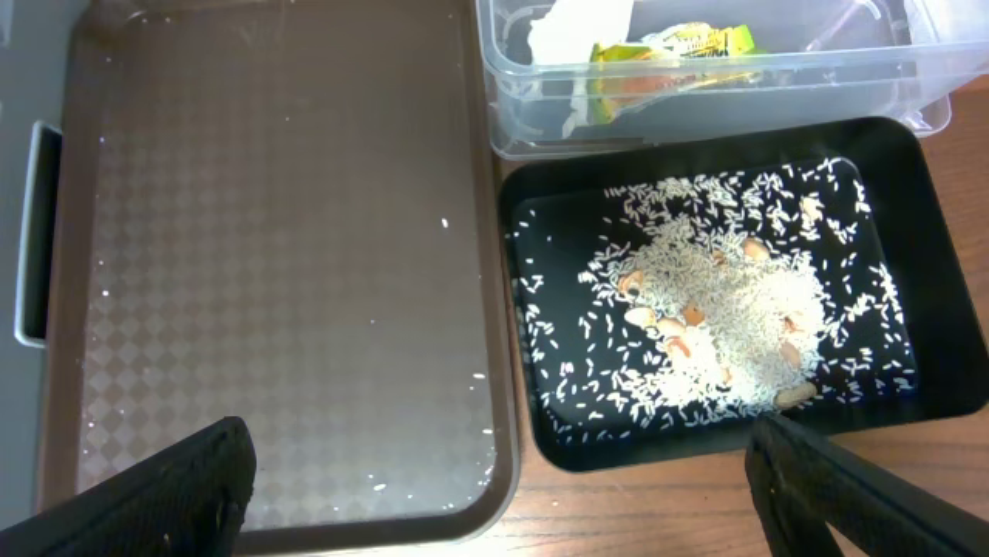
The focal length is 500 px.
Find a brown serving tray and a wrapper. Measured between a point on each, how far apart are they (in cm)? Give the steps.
Brown serving tray: pixel (278, 232), depth ≈ 34.9 cm
Wrapper: pixel (680, 44), depth ≈ 34.3 cm
Difference in the image plane ≈ 30.7 cm
Depth difference = 34.9 - 34.3 = 0.6 cm
Total distance = sqrt(difference in the image plane^2 + depth difference^2) = sqrt(30.7^2 + 0.6^2) = 30.7 cm
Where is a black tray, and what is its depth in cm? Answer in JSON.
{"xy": [513, 310], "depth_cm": 32.9}
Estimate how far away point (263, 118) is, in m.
0.366
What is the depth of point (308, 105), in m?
0.367
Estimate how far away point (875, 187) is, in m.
0.342
